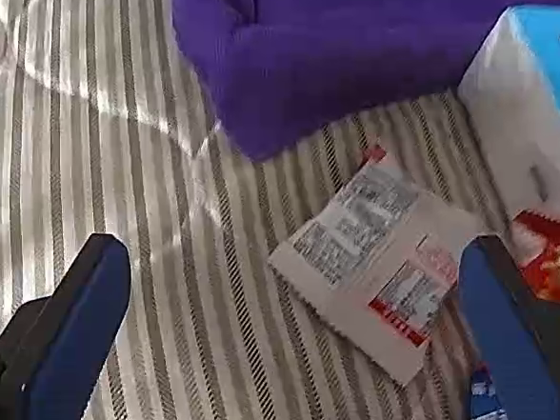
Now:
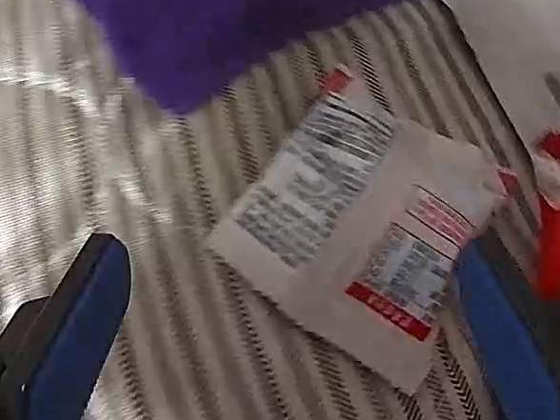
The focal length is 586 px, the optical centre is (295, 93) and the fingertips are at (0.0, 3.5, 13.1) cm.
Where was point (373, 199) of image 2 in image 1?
[394, 242]
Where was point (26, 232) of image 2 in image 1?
[131, 236]
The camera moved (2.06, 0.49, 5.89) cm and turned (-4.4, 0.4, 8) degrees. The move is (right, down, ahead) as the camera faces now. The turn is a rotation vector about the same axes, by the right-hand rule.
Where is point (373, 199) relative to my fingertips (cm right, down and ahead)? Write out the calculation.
Match in image 1: (394, 242)
Lens distortion: too large to triangulate
Depth by eye ≈ 16.8 cm
Right of the camera = (x − centre x) × depth / focal length = (373 − 295) × 16.8 / 586 = 2.2 cm
Down from the camera = (y − centre y) × depth / focal length = (199 − 93) × 16.8 / 586 = 3.0 cm
From the fingertips = (right, down, depth) − fingertips = (2.2, 3.0, 16.8) − (0.0, 3.5, 13.1) = (2.2, -0.5, 3.7) cm
If I closed now, would that point be between the fingertips? no
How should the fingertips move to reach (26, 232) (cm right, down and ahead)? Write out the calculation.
Match in image 1: (131, 236)
Lens distortion: too large to triangulate
Depth by eye ≈ 14.8 cm
Right of the camera ≈ -7.5 cm
Down from the camera ≈ 3.9 cm
From the fingertips = (right, down, depth) − fingertips = (-7.5, 3.9, 14.8) − (0.0, 3.5, 13.1) = (-7.5, 0.4, 1.7) cm
If I closed now, would that point be between the fingertips? no
